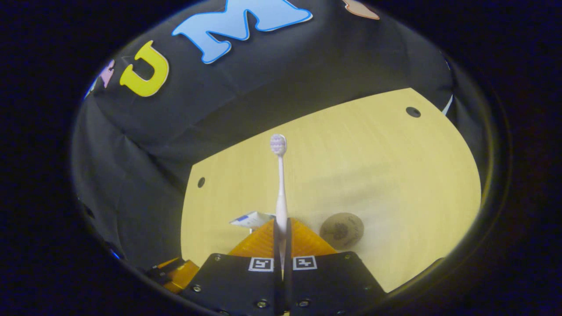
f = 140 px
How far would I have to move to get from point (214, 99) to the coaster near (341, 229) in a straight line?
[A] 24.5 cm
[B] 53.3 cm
[B]
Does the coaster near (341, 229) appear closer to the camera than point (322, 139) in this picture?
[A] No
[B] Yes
[B]
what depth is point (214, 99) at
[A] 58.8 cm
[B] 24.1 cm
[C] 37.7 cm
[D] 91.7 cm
[C]
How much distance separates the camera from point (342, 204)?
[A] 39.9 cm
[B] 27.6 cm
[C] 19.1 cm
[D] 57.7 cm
[B]
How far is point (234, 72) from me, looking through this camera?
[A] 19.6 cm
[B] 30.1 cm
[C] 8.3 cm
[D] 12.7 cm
[B]
